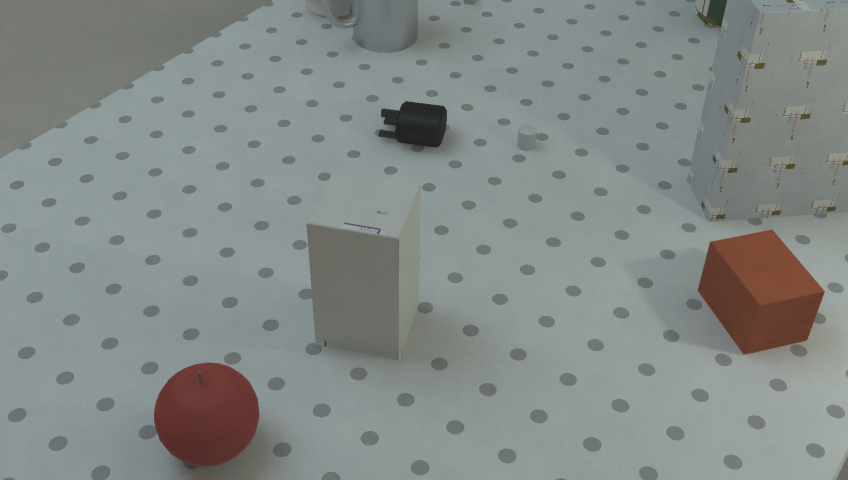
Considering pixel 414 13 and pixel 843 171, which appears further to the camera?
pixel 414 13

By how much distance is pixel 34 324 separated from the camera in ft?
2.764

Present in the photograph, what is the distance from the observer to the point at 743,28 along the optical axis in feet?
2.779

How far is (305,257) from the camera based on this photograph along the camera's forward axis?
908 millimetres

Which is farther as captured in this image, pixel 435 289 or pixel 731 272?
pixel 435 289

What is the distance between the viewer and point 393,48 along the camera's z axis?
116.7 centimetres

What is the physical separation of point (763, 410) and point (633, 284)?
6.17 inches

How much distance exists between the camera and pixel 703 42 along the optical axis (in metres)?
1.196

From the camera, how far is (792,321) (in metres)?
0.818

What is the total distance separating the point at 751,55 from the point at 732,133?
76 millimetres

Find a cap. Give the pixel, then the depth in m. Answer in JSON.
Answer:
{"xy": [527, 137], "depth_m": 1.021}

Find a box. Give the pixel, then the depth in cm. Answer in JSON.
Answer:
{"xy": [365, 263], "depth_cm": 75.9}

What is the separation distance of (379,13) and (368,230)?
0.462 meters

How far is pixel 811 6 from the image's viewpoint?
0.823 meters

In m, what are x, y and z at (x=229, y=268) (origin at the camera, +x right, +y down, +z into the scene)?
(-0.166, 0.024, 0.896)

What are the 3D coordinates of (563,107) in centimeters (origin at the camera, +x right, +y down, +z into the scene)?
(14.5, -13.8, 109.1)

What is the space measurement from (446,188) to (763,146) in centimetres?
28.5

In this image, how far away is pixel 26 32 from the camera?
9.769ft

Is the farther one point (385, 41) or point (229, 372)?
point (385, 41)
